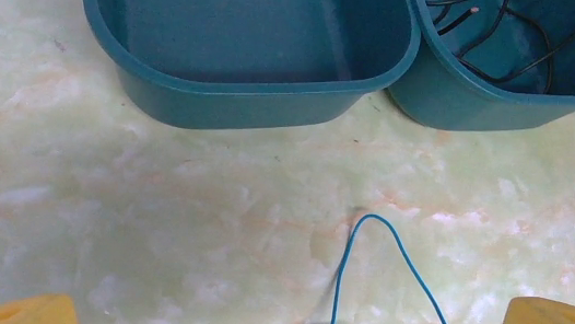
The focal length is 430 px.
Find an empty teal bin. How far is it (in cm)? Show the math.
Position in the image: (242, 104)
Edges: (84, 12), (415, 12)
Size in pixels = 415 - 84 = 331 px
True size ≈ 16.1 cm
Depth = focal length × true size / size in pixels = 430 × 16.1 / 331 = 20.9 cm
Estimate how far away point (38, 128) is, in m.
0.22
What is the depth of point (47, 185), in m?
0.21
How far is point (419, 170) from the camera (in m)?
0.27
